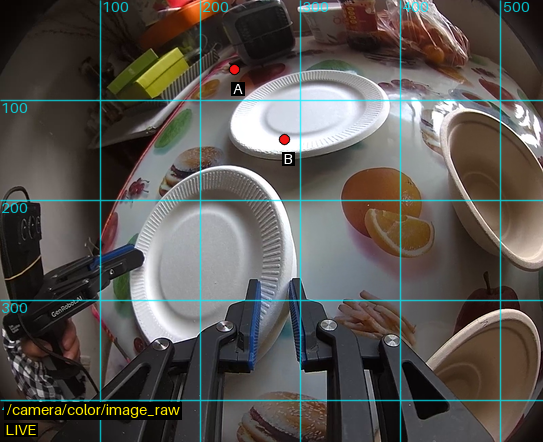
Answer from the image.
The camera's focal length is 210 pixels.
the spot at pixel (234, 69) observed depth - 32.4 cm
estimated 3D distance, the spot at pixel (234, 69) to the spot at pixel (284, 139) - 28.7 cm
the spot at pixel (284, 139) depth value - 18.4 cm
